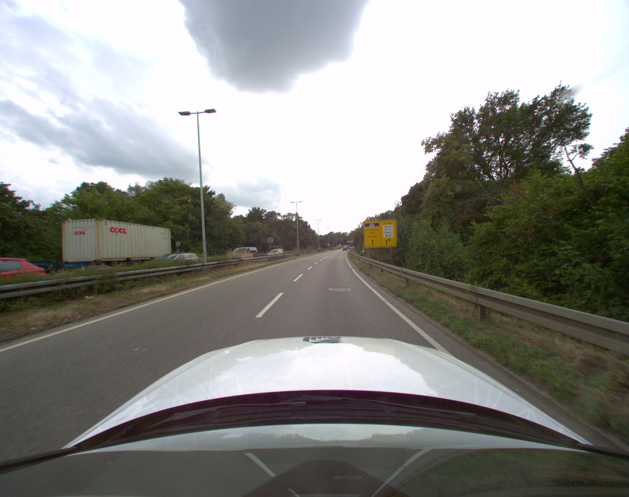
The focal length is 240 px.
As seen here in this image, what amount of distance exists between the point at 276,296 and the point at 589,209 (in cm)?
883

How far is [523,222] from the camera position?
7426 mm

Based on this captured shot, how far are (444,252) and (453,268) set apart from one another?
1.01 meters

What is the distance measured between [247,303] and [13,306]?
17.5ft

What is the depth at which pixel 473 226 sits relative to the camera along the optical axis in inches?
421

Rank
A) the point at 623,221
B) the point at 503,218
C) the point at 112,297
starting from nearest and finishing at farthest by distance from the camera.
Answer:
the point at 623,221 → the point at 112,297 → the point at 503,218

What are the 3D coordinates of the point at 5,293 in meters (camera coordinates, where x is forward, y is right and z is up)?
(5.34, -7.11, -1.03)

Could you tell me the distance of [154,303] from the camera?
6.76m

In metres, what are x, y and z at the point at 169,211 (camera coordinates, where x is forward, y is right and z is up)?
(37.03, -23.56, 5.62)

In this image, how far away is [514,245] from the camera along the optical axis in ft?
28.0

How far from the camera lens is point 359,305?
6457mm

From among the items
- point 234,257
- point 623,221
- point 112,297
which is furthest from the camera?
point 234,257

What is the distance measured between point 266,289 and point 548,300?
8558 mm

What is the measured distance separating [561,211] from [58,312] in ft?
43.7

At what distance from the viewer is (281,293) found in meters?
8.18

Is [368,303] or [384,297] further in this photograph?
[384,297]

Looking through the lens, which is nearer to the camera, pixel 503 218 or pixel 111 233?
pixel 503 218

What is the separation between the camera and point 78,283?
6891 mm

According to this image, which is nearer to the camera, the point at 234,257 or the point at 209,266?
the point at 209,266

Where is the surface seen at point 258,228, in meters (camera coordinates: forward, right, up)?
(64.17, -16.50, 5.09)

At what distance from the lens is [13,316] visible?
210 inches

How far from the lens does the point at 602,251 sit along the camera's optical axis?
5.62 m

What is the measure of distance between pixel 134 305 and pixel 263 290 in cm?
378
